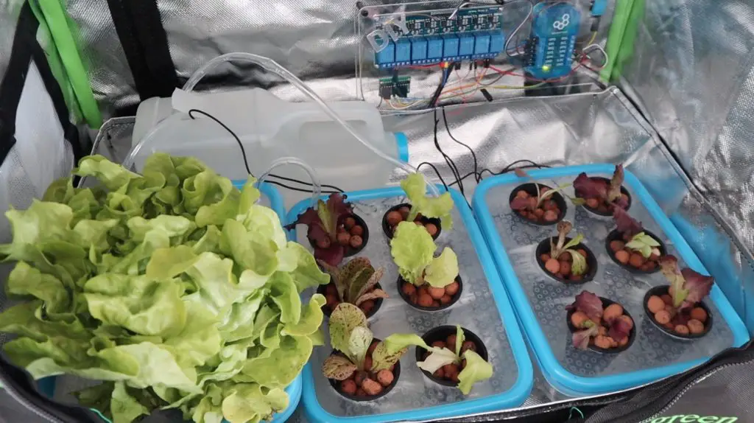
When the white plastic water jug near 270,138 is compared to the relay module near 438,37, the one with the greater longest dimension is the white plastic water jug.
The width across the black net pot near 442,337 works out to 5.5cm.
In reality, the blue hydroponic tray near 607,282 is 16.8cm wide.
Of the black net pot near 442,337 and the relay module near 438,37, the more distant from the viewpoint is the relay module.
